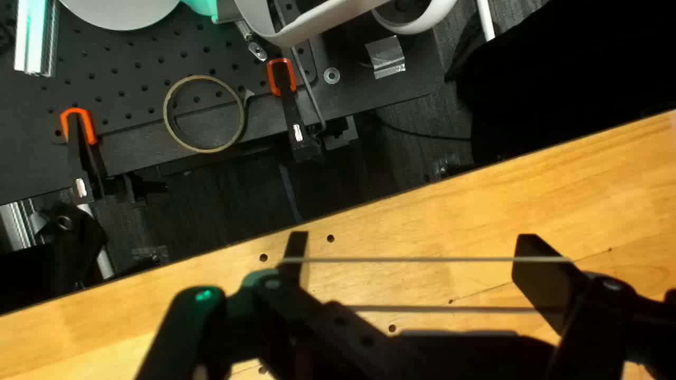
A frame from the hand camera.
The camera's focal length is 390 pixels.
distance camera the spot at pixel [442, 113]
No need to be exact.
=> around 50 inches
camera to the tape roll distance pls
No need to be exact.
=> around 16 inches
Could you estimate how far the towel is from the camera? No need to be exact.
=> no towel in view
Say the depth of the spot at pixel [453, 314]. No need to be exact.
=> around 18 inches
